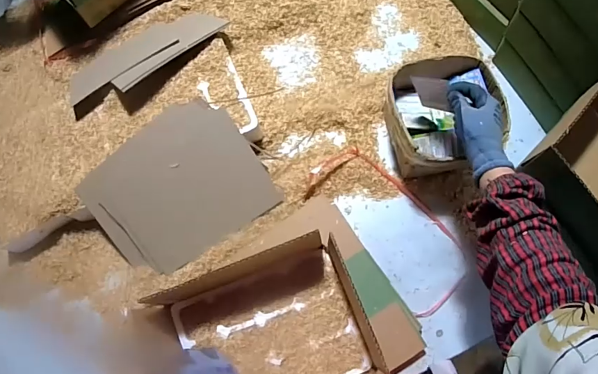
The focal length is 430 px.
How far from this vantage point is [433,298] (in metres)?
0.66

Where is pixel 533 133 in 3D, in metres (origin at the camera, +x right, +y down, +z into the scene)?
(0.443, -0.103, 0.715)

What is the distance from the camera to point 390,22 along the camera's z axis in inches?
32.13

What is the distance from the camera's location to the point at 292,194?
706 millimetres

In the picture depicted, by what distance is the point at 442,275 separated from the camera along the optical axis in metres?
0.67

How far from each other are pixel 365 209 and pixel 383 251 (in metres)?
0.08

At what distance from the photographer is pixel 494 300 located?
0.43m

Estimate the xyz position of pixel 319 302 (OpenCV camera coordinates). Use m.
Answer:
(0.027, 0.157, 0.563)

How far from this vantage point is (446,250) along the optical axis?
68.4 centimetres

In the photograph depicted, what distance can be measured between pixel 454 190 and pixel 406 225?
102 millimetres

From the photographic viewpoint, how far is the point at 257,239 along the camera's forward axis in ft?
2.27

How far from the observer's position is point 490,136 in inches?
19.77

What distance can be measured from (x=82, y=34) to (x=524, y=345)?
1.01 metres

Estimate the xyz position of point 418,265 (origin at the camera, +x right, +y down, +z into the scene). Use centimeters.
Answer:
(19.8, 13.0, 68.1)

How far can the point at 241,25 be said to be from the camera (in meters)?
0.81

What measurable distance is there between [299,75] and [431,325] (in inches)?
20.04
